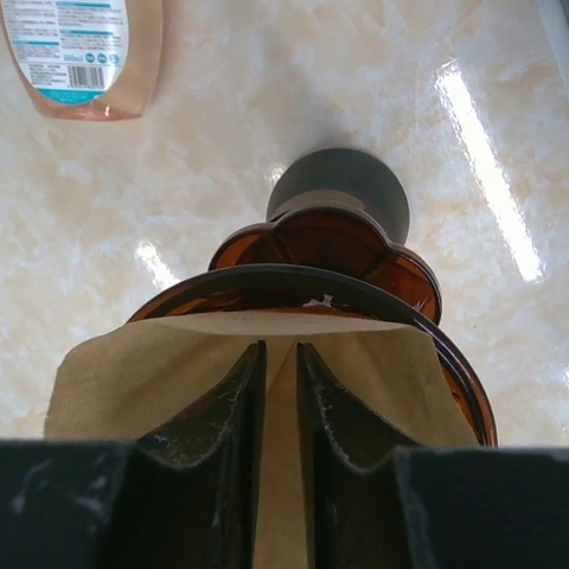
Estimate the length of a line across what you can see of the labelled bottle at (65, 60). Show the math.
True size ≈ 7.6 cm
Opposite edges: (14, 60), (159, 60)
Size in pixels = 159 − 14 = 145 px
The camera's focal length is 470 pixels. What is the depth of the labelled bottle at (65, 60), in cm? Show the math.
Depth = focal length × true size / size in pixels = 470 × 7.6 / 145 = 24.6 cm
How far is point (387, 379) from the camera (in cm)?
12.5
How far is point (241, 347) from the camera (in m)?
0.129
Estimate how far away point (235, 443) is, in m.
0.075
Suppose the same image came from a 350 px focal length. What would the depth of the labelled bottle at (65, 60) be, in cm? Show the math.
Depth = focal length × true size / size in pixels = 350 × 7.6 / 145 = 18.3 cm
